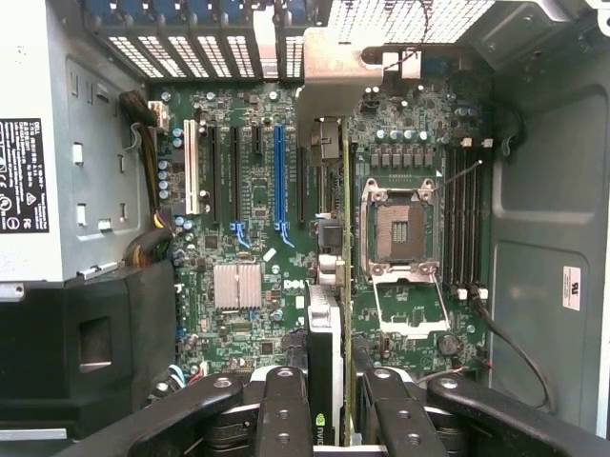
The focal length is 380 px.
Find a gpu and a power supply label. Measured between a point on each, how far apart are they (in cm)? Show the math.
Gpu: pixel (324, 352), depth ≈ 12.3 cm
Power supply label: pixel (20, 175), depth ≈ 21.0 cm
Gap in the image plane ≈ 18.2 cm
Depth gap = 21.0 − 12.3 = 8.7 cm
Straight-line distance = √(gap in the image plane² + depth gap²) = √(18.2² + 8.7²) = 20.2 cm
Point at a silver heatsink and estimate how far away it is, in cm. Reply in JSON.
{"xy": [236, 285], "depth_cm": 36.1}
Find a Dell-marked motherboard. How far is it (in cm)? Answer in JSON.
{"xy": [250, 191], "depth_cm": 35.9}
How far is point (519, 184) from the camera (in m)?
0.331
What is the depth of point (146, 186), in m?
0.346
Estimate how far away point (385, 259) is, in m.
0.365
